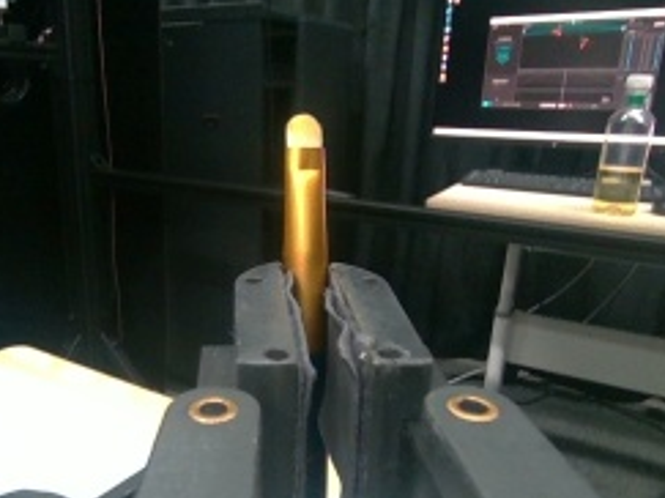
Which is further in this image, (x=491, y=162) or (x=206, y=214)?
(x=491, y=162)

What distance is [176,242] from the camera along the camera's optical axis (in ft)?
5.49

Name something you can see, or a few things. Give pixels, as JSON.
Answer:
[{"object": "pen", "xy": [305, 206]}]

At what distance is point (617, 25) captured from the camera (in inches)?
56.09

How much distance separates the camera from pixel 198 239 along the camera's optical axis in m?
1.66

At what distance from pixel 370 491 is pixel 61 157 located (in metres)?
1.52

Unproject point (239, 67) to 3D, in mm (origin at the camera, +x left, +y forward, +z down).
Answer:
(243, 1533, -467)

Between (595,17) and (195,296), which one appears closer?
(595,17)

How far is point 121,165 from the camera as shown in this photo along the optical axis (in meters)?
1.46

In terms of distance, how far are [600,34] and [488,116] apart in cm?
28.7

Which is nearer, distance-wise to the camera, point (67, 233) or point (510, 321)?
point (67, 233)

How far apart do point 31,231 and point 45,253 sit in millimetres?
72

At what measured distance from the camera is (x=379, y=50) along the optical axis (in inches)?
79.19

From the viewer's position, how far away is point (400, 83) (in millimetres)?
2005

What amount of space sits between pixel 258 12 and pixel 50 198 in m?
0.71

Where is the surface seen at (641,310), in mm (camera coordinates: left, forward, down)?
(-869, 1811, 179)

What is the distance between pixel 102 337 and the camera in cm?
154.8

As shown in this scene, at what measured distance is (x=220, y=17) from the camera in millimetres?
1516
